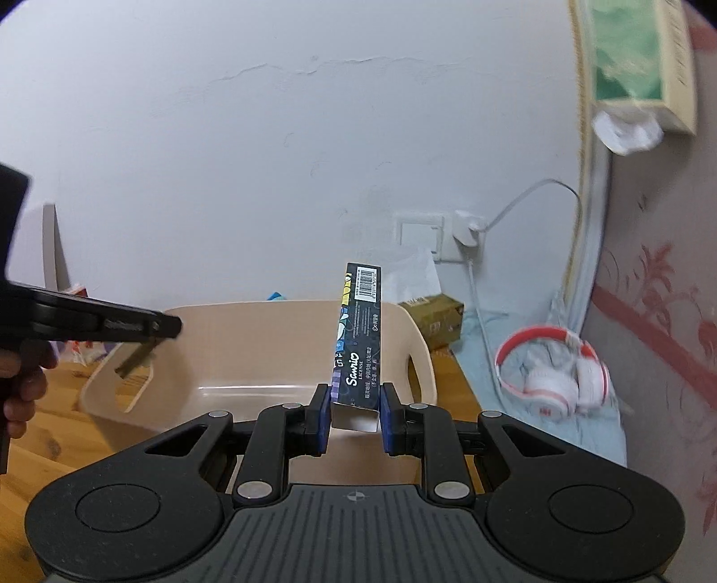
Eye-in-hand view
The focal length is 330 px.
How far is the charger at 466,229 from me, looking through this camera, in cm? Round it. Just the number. 53
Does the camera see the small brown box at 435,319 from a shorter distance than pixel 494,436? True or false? False.
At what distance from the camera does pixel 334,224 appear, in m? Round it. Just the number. 0.59
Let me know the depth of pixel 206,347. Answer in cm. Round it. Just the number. 41
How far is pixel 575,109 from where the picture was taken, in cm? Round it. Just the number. 46
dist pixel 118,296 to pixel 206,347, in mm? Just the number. 470
